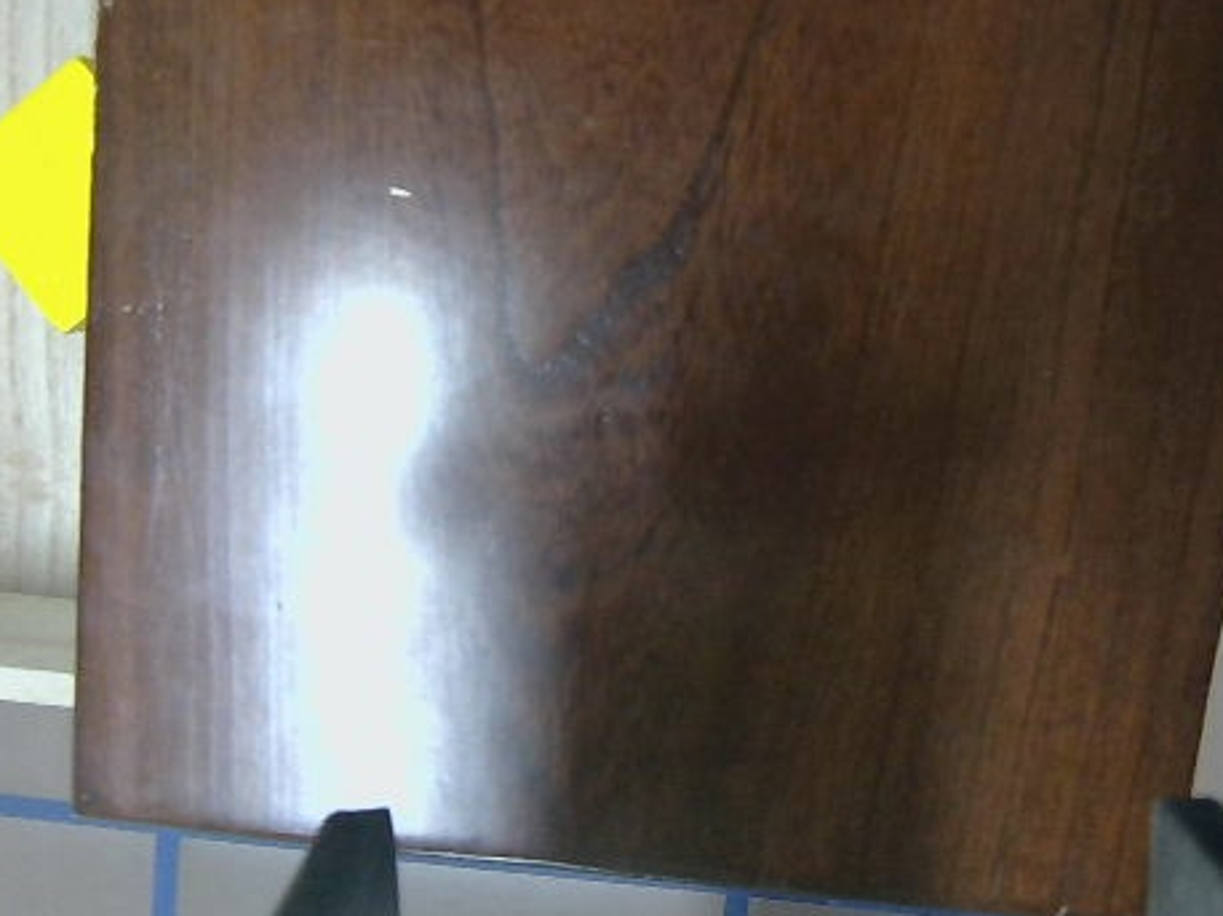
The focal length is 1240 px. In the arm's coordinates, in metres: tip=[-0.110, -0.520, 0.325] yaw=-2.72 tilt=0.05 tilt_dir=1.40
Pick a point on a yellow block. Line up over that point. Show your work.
Yellow block: at (17, 182)
Spot straight below the gripper: (740, 570)
Offset right in the picture ~ -0.176 m
Offset up in the picture ~ 0.088 m
Picture right, in the arm's axes = (cos(yaw), sin(yaw)) = (cos(-2.72), sin(-2.72)) = (-0.912, -0.409)
Picture up, in the arm's axes = (-sin(yaw), cos(yaw)) = (0.409, -0.912)
Move = offset right * picture right + offset up * picture up = -0.176 * (-0.912, -0.409) + 0.088 * (0.409, -0.912) = (0.197, -0.008) m
New position = tip + move = (-0.110, -0.520) + (0.197, -0.008) = (0.087, -0.528) m
Distance to move = sqrt(0.197**2 + (-0.008)**2) = 0.197 m
Lined up to begin with (within 0.02 m)? 0.197 >= 0.02, so no
